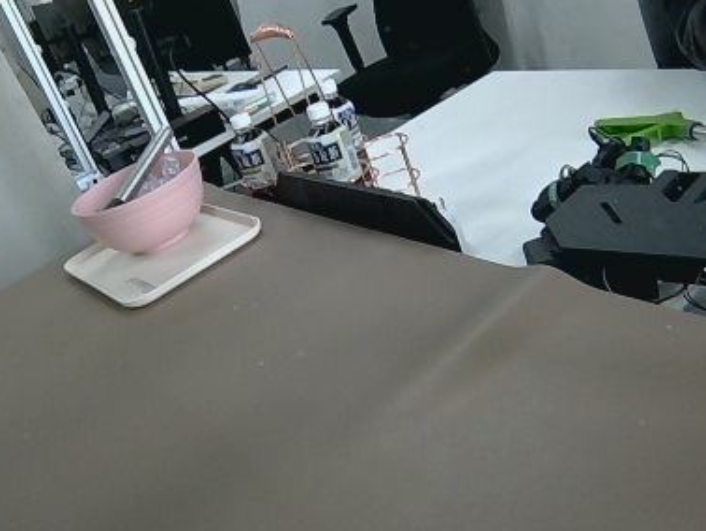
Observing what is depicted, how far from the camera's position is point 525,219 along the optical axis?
112.7 cm

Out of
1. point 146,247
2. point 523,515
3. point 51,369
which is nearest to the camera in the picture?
point 523,515

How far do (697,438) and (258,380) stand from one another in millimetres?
402

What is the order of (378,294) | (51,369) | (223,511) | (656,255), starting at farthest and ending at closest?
(51,369), (378,294), (656,255), (223,511)

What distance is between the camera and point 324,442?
69.9cm

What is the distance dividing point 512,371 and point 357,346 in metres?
0.17

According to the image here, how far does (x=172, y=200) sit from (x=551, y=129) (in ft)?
1.97

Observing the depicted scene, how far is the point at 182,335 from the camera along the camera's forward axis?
964 millimetres

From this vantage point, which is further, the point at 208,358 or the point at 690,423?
the point at 208,358

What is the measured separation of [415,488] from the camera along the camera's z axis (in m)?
0.61

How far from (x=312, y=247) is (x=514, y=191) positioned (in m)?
0.33

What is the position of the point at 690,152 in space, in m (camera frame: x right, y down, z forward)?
(0.424, -0.142, 1.110)

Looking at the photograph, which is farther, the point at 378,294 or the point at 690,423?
the point at 378,294

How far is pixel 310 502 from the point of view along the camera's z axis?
63.9 cm

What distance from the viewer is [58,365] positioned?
3.314 feet

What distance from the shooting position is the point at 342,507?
623 millimetres

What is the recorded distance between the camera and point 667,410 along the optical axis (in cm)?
59.8

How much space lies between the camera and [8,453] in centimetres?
86.4

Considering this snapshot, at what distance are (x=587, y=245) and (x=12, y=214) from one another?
55.44 inches

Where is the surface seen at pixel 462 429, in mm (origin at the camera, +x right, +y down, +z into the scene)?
(82, 123, 654)

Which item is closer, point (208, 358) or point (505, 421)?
point (505, 421)

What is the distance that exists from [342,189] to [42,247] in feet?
3.42

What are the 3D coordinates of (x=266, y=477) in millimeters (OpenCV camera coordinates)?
(-69, 168, 683)
